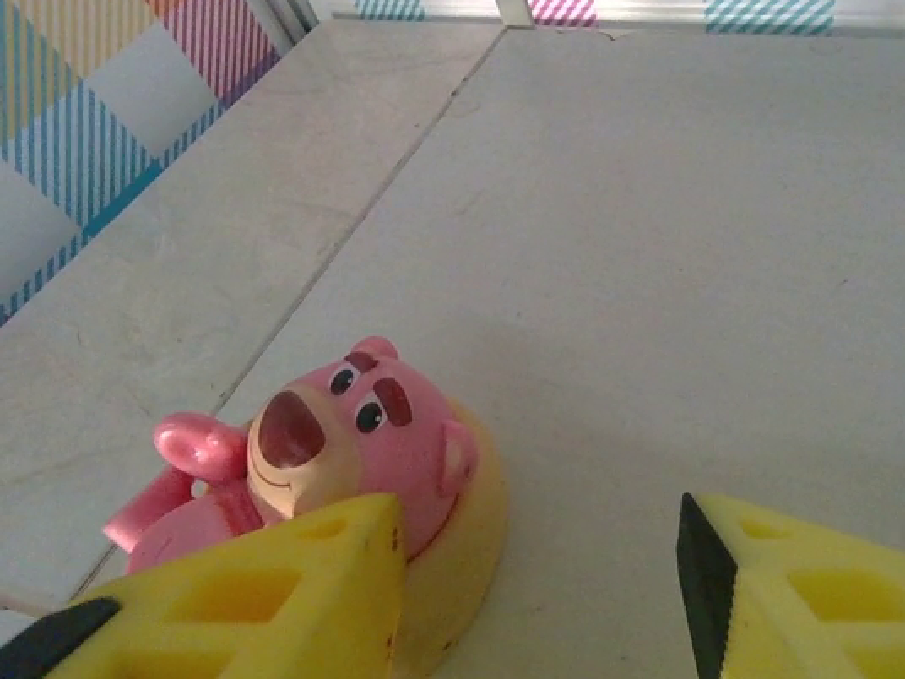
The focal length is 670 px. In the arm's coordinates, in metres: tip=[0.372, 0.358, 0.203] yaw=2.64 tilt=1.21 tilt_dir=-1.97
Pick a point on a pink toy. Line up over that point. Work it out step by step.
Pink toy: pixel (362, 426)
Spot straight below the gripper: (578, 580)
Offset right in the picture ~ -0.023 m
Offset up in the picture ~ 0.011 m
Picture right, in the arm's axes = (cos(yaw), sin(yaw)) = (cos(2.64), sin(2.64)) = (-0.877, 0.481)
Picture up, in the arm's axes = (-sin(yaw), cos(yaw)) = (-0.481, -0.877)
Move = offset right * picture right + offset up * picture up = -0.023 * (-0.877, 0.481) + 0.011 * (-0.481, -0.877) = (0.015, -0.021) m
Target = tip + move = (0.372, 0.358) + (0.015, -0.021) = (0.387, 0.337) m
Length of the move = sqrt(0.015**2 + (-0.021)**2) = 0.026 m
Lined up before the move (within 0.02 m)? 0.026 >= 0.02, so no
